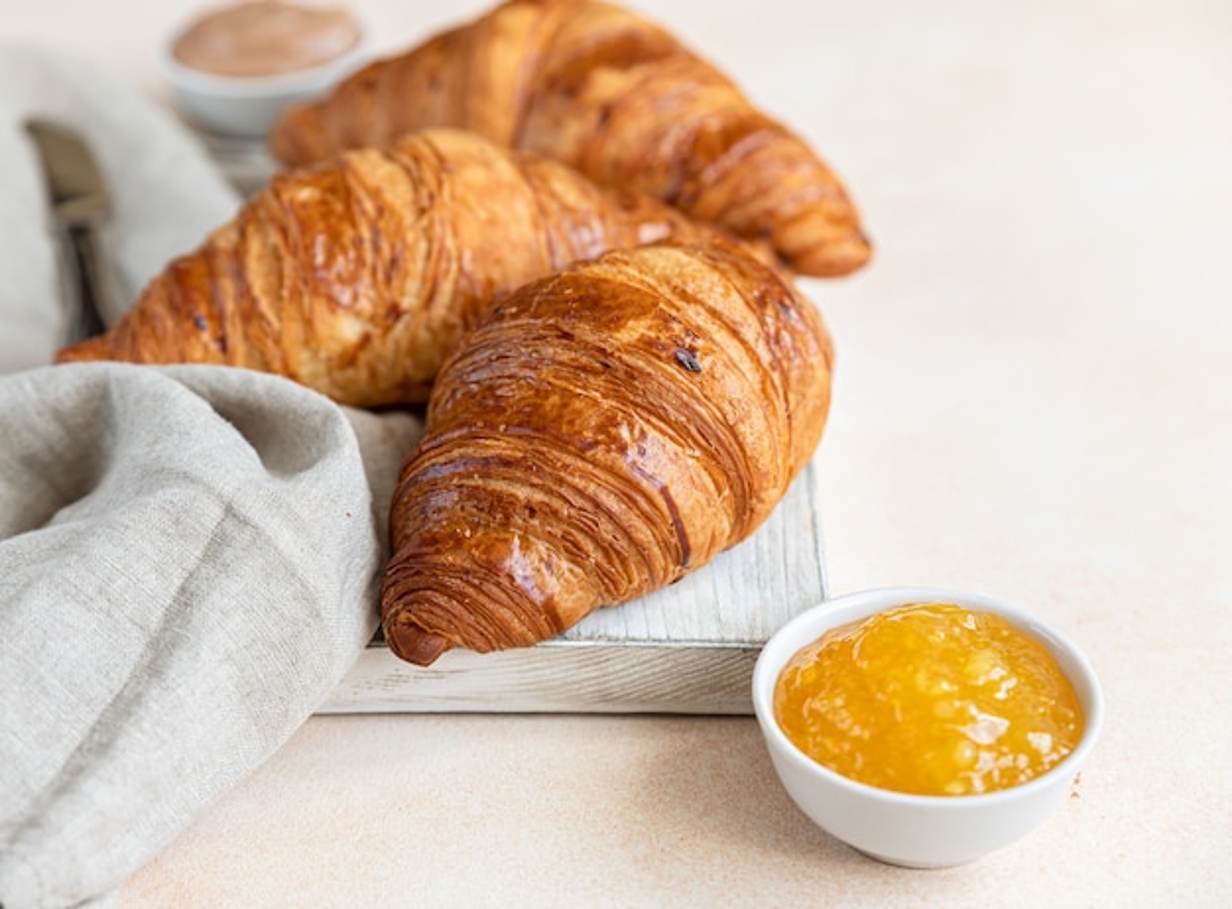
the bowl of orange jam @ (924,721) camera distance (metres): 0.487
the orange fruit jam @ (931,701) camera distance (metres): 0.488
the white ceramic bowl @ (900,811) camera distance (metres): 0.482
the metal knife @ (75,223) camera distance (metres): 0.740
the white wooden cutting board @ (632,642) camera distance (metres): 0.541
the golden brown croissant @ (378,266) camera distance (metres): 0.601
